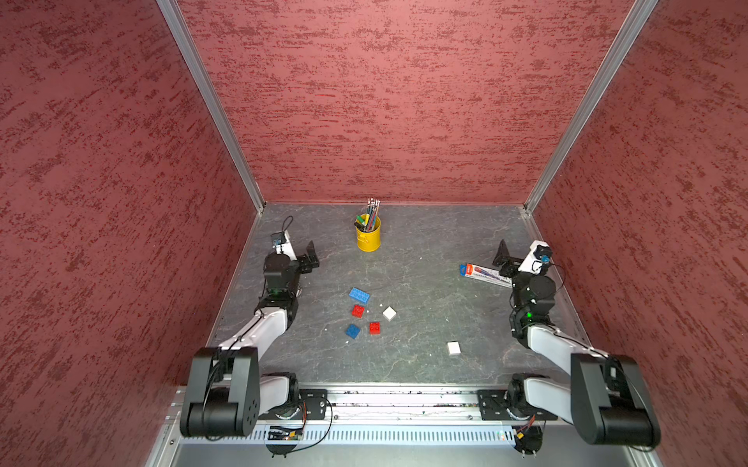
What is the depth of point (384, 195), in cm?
122.6
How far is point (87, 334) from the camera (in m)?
0.538
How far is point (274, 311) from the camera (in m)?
0.612
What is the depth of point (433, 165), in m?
1.098
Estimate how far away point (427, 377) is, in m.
0.803
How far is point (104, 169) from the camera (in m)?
0.567
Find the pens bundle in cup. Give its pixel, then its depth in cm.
(366, 223), 101.8 cm
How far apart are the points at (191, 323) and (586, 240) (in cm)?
126.5
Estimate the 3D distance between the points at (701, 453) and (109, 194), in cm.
135.4
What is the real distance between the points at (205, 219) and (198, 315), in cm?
29.5
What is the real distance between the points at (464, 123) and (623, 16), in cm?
46.4
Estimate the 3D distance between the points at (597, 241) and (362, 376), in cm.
83.2
